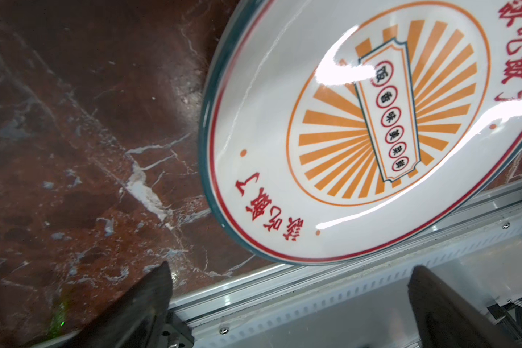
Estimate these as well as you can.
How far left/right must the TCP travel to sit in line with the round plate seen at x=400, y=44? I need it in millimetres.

Right by 53 millimetres.

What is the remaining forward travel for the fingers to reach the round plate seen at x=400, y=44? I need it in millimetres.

58 millimetres.

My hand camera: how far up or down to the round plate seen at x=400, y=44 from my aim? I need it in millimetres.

Up by 74 millimetres.

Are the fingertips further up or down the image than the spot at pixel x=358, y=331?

Up.

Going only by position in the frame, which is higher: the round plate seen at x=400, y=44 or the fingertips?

The round plate seen at x=400, y=44.

